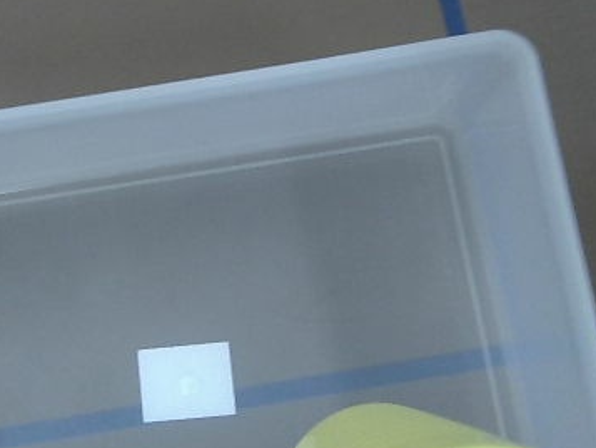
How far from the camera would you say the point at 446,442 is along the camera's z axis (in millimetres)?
203

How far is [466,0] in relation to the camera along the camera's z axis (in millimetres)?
383

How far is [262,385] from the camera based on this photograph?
360mm

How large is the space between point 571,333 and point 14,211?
25.3cm

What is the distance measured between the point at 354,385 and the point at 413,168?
0.344ft

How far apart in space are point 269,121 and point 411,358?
129mm

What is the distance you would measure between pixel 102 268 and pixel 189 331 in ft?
0.169

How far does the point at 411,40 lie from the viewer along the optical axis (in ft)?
1.247

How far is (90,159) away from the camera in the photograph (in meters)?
0.370

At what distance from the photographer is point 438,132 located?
374 mm

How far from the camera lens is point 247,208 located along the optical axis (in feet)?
1.211

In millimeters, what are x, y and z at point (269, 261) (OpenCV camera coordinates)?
(-13, 18, 367)

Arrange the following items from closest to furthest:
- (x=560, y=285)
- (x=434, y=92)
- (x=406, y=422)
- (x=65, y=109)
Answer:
1. (x=406, y=422)
2. (x=560, y=285)
3. (x=65, y=109)
4. (x=434, y=92)

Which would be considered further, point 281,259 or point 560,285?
point 281,259

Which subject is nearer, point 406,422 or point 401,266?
point 406,422

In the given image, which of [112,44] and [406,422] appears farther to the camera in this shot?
[112,44]

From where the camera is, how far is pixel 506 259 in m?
0.369

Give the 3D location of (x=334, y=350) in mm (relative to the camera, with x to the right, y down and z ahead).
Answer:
(17, 58, 363)

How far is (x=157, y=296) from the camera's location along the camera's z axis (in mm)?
364

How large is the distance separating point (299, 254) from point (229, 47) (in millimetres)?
107

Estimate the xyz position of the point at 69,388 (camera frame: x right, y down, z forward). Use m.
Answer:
(-0.107, 0.077, 0.358)

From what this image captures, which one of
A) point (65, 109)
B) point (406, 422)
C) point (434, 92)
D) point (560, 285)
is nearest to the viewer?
point (406, 422)

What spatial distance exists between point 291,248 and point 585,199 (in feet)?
0.454
